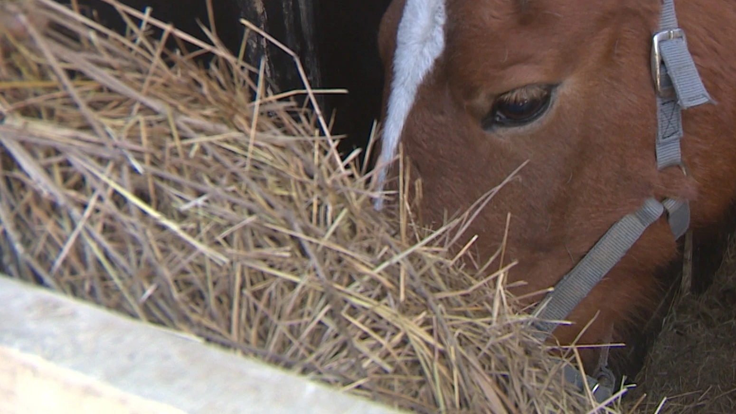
Prompt: What's the camera depth reading for the gray webbing strap at (595, 265)? Tell me briefly.
Response: Approximately 727 mm.

Prompt: Estimate the real-world distance between the gray webbing strap at (595, 265) and the metal halter buckle at (658, 60). Tell me briefly.
Response: approx 147 mm

Prompt: How much is the distance from the surface at (223, 6) to the surface at (558, 30)? Tell me briefly.
Response: Roughly 347 mm.

